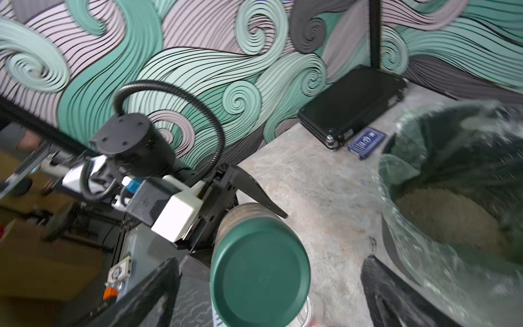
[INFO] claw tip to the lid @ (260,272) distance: 2.2 inches
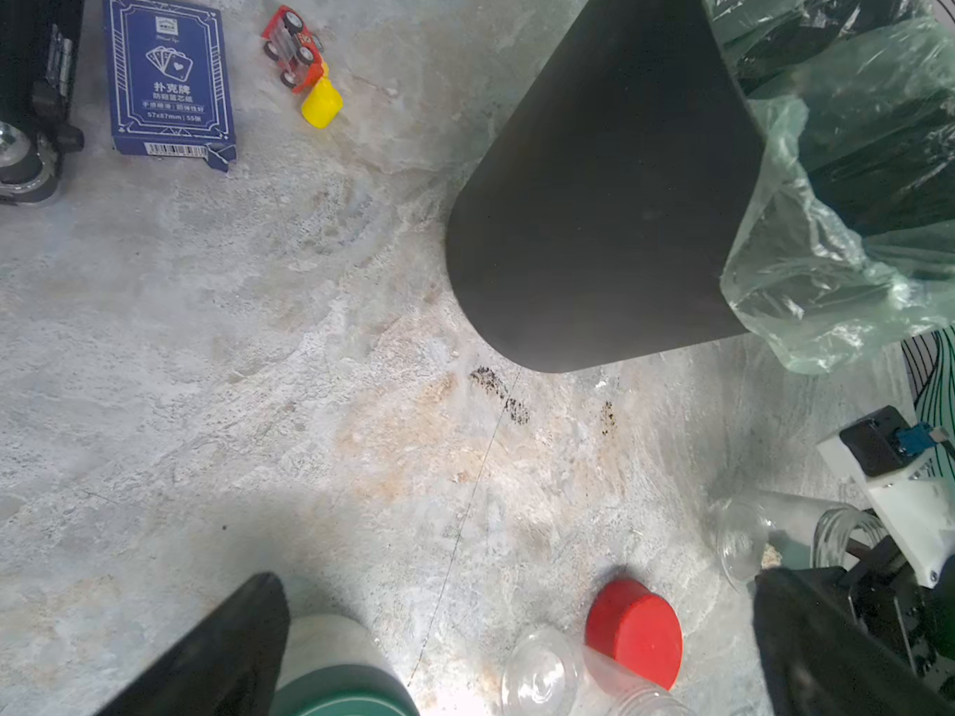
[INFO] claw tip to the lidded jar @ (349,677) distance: 5.6 inches
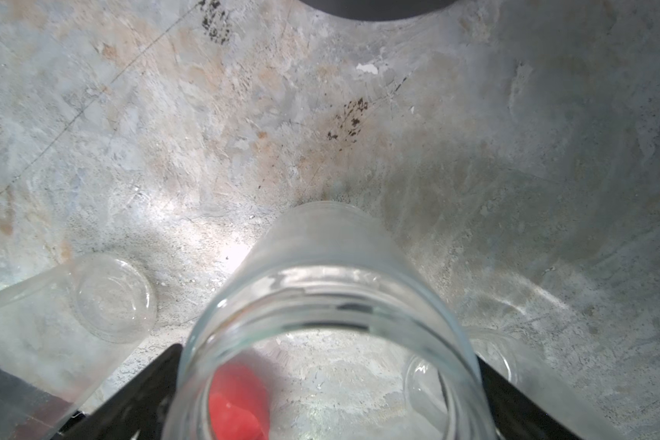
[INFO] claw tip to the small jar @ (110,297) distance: 6.0 inches
